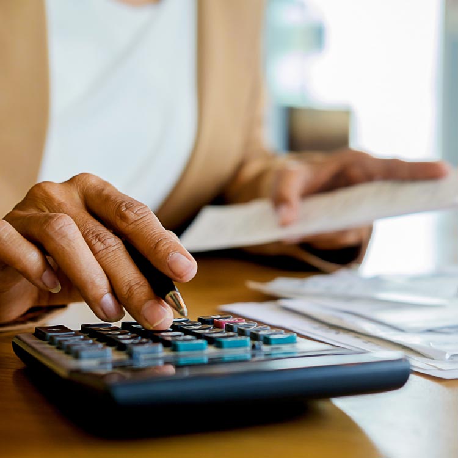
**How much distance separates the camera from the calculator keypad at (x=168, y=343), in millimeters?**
From the lens, the calculator keypad at (x=168, y=343) is about 458 mm away.

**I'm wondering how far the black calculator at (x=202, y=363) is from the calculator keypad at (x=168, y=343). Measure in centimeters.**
Between the calculator keypad at (x=168, y=343) and the black calculator at (x=202, y=363), the distance is 3.2 cm.

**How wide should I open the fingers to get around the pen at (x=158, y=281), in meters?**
The real width of the pen at (x=158, y=281) is roughly 0.010 m.

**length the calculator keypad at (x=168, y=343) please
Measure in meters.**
The length of the calculator keypad at (x=168, y=343) is about 0.121 m.

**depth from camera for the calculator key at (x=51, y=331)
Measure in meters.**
The camera sees the calculator key at (x=51, y=331) at a depth of 0.496 m.

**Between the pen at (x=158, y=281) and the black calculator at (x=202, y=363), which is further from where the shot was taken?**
Measured from the camera, the farther of the black calculator at (x=202, y=363) and the pen at (x=158, y=281) is the pen.

